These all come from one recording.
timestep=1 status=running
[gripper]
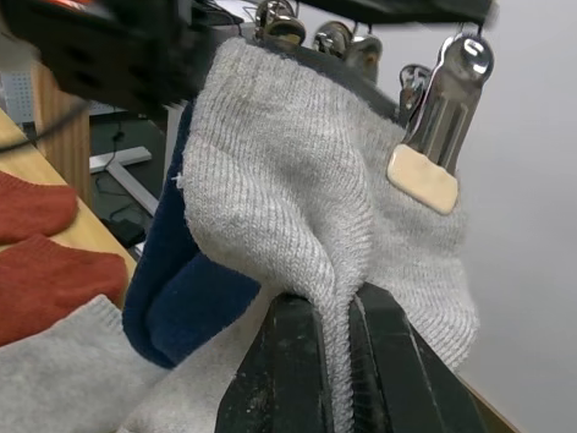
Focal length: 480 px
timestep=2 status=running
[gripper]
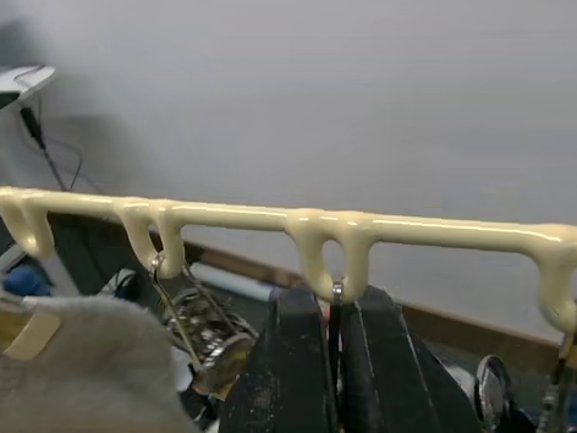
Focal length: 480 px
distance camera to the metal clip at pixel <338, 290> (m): 0.085
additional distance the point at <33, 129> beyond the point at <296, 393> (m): 0.905
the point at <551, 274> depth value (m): 0.072
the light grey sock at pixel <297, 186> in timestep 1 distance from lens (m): 0.104
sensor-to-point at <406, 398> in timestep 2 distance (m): 0.062
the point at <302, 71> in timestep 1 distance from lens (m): 0.114
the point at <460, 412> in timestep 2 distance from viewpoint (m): 0.062
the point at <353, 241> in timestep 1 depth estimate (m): 0.098
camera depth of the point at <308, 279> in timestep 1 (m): 0.087
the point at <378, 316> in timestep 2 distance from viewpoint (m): 0.078
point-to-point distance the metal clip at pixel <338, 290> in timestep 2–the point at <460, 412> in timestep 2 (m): 0.030
